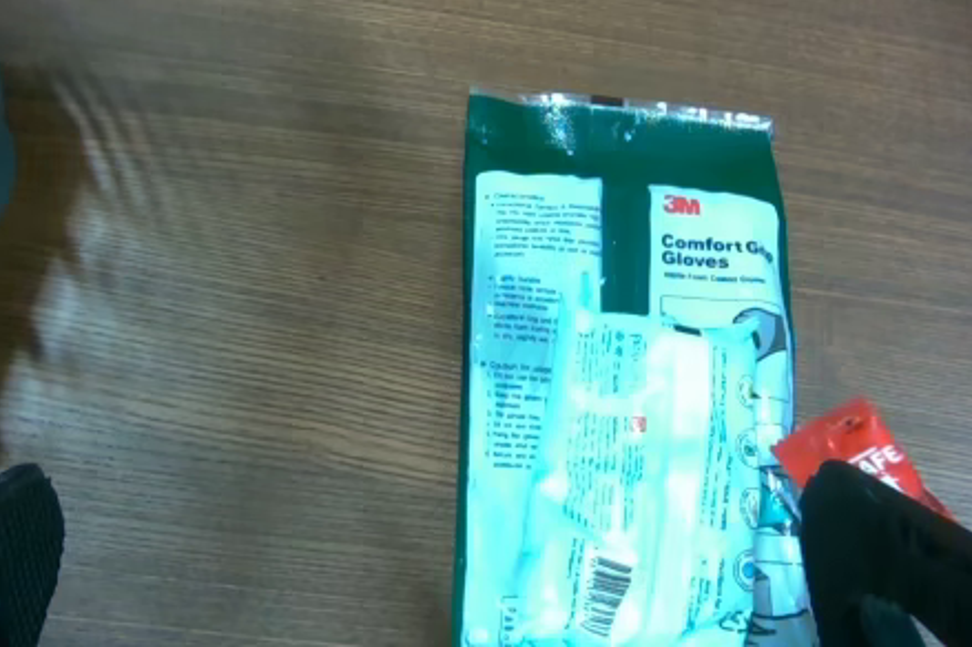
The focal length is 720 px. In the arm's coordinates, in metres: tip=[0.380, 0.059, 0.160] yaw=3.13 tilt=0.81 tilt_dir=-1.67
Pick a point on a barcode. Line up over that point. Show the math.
Barcode: at (607, 570)
Where the gripper would land: (386, 509)
Error right in the image ≈ 0.069 m
Error up in the image ≈ -0.017 m
Image right, in the arm's axes = (cos(yaw), sin(yaw)) = (cos(3.13), sin(3.13)) = (-1.000, 0.012)
Image up, in the arm's axes = (-sin(yaw), cos(yaw)) = (-0.012, -1.000)
Move = error right × image right + error up × image up = 0.069 × (-1.000, 0.012) + (-0.017) × (-0.012, -1.000) = (-0.069, 0.018) m
Target = tip + move = (0.380, 0.059) + (-0.069, 0.018) = (0.311, 0.077) m
Length of the move = √((-0.069)² + 0.018²) = 0.071 m
Lined up to begin with (within 0.02 m)? 0.071 ≥ 0.02, so no
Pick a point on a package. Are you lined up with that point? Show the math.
Package: at (623, 200)
Where the gripper would land: (386, 509)
Error right in the image ≈ 0.091 m
Error up in the image ≈ 0.118 m
Image right, in the arm's axes = (cos(yaw), sin(yaw)) = (cos(3.13), sin(3.13)) = (-1.000, 0.012)
Image up, in the arm's axes = (-sin(yaw), cos(yaw)) = (-0.012, -1.000)
Move = error right × image right + error up × image up = 0.091 × (-1.000, 0.012) + 0.118 × (-0.012, -1.000) = (-0.092, -0.117) m
Target = tip + move = (0.380, 0.059) + (-0.092, -0.117) = (0.288, -0.058) m
Length of the move = √((-0.092)² + (-0.117)²) = 0.149 m
Lined up (within 0.02 m)? 0.149 ≥ 0.02, so no
